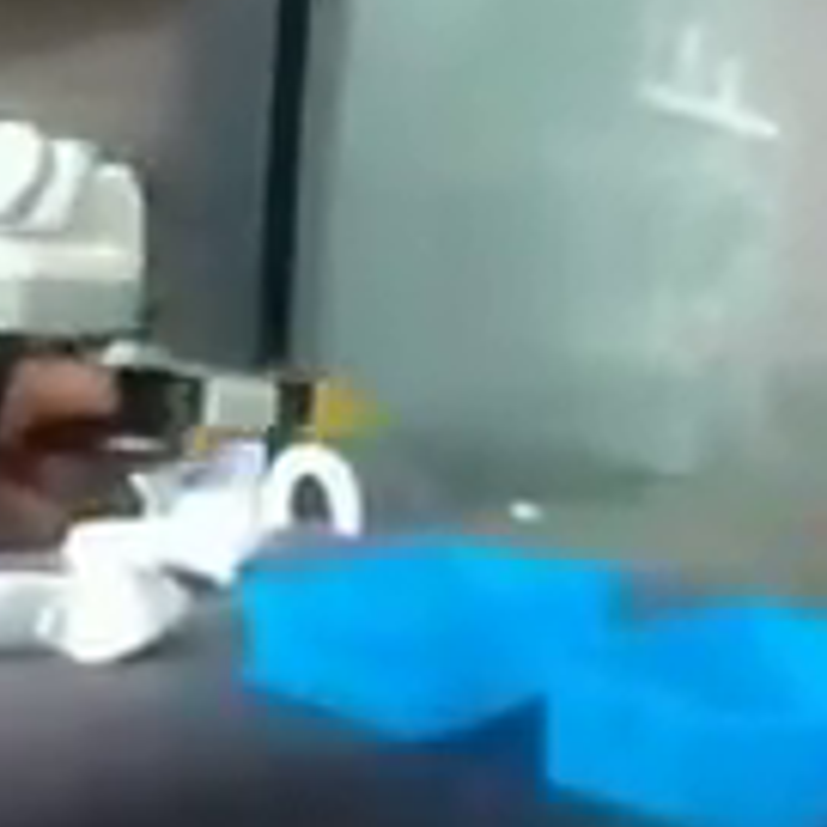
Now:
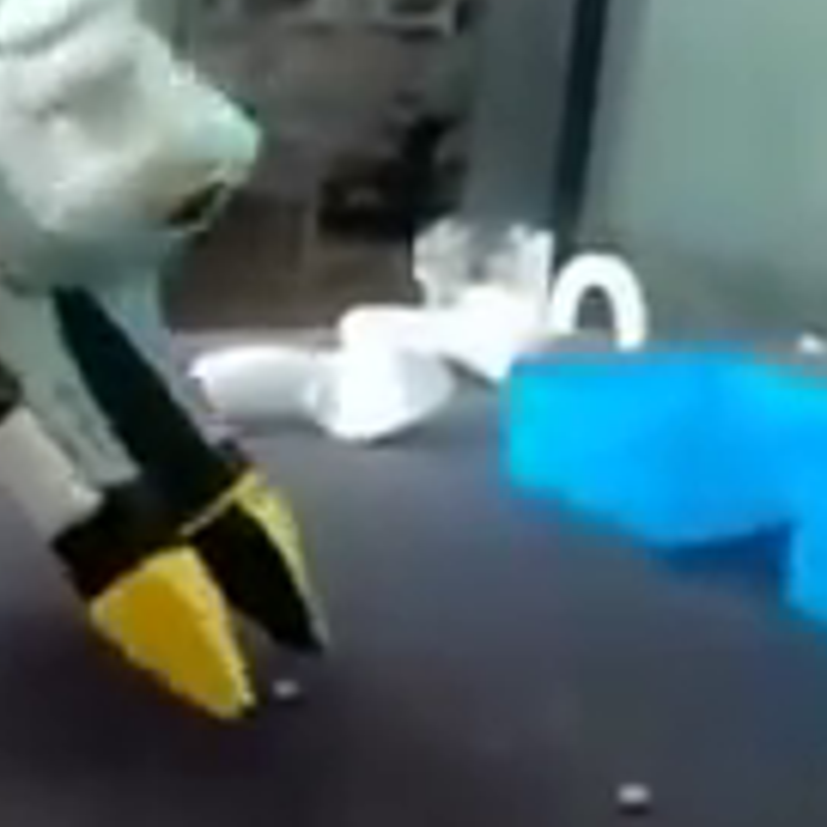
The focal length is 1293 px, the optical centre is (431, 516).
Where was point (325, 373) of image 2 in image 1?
[56, 597]
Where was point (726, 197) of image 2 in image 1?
[424, 369]
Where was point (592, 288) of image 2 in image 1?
[305, 478]
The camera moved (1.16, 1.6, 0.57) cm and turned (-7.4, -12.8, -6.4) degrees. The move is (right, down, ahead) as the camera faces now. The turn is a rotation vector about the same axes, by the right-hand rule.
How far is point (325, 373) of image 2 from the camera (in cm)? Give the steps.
Same point in image 1: (56, 597)
Lens distortion: too large to triangulate
Estimated depth ~ 65.7 cm
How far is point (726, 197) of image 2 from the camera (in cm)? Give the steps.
Same point in image 1: (424, 369)
Lens distortion: too large to triangulate
Estimated depth ~ 94.4 cm
